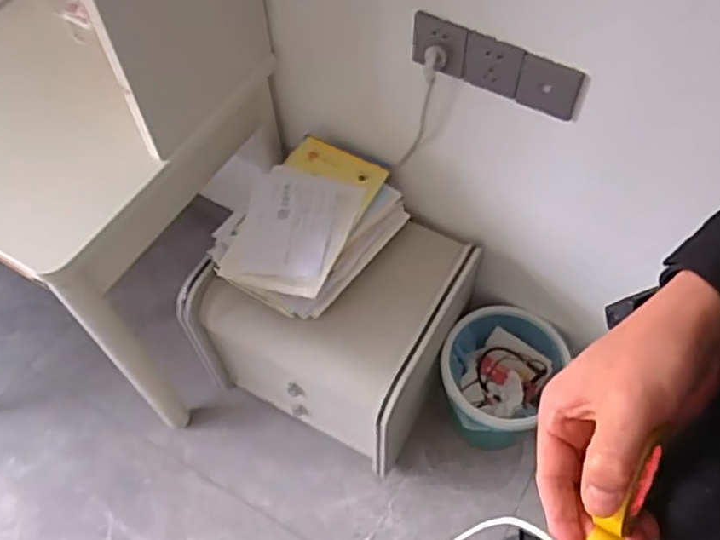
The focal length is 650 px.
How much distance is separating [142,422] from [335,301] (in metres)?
0.657

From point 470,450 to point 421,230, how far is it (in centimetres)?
54.1

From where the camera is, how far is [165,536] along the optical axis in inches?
53.82

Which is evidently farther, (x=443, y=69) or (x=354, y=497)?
(x=354, y=497)

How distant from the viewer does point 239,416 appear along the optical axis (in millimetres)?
1494

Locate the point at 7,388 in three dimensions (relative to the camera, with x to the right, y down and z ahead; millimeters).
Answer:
(-850, 287, 1597)

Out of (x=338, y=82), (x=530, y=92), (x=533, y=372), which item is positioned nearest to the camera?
(x=530, y=92)

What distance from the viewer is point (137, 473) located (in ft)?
4.811

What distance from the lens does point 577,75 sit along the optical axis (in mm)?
853

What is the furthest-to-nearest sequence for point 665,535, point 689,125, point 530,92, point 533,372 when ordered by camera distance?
point 533,372 → point 530,92 → point 689,125 → point 665,535

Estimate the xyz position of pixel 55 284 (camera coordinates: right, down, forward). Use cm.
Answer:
(-43.1, 2.1, 93.7)

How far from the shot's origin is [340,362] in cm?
112.1

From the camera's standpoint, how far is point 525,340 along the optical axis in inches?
53.07

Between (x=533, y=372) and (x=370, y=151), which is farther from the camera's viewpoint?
(x=533, y=372)

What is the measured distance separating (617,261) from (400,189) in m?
0.416

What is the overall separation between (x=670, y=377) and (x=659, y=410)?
0.061 feet

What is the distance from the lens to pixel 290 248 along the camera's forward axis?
1103 mm

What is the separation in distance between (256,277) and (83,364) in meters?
0.723

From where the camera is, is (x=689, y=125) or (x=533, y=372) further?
(x=533, y=372)

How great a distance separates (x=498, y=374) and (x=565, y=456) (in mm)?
1074

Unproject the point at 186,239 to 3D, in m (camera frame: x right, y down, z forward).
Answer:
(-0.444, -0.078, 1.675)

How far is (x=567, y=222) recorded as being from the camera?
112.1cm

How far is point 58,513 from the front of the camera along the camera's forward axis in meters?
1.428
